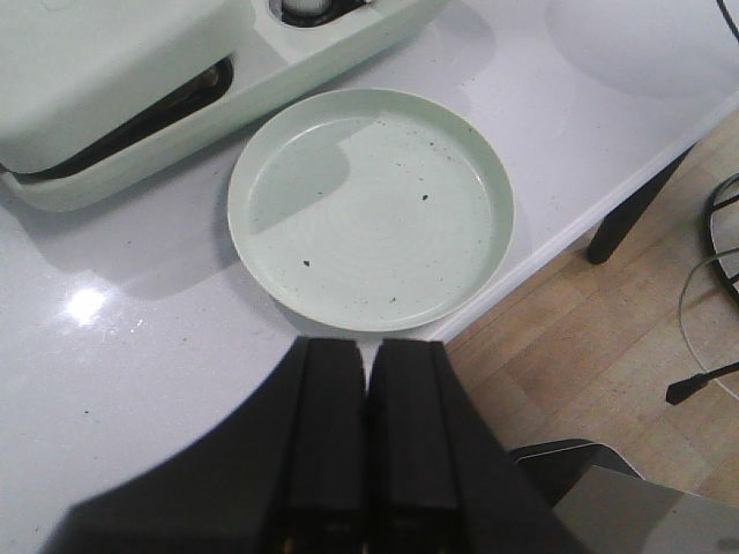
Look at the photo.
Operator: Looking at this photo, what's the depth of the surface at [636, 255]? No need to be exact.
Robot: 1.25 m
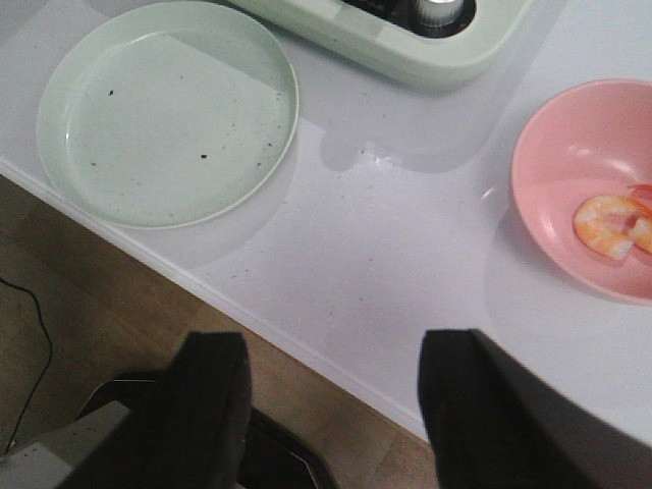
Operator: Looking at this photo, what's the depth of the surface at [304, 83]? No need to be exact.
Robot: 0.38 m
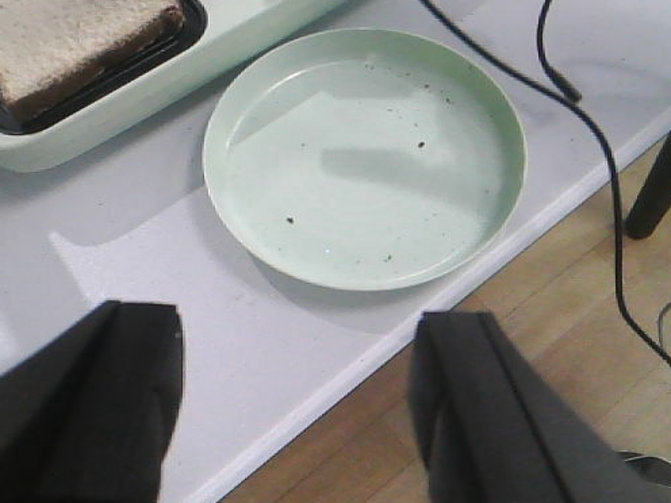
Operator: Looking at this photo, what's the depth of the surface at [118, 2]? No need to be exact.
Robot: 0.35 m
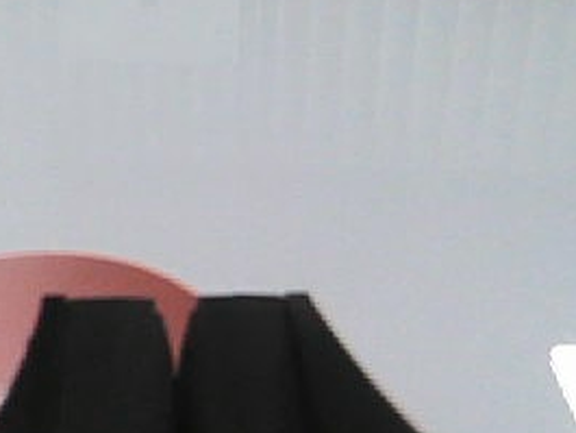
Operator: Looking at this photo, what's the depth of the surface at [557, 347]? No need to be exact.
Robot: 0.45 m
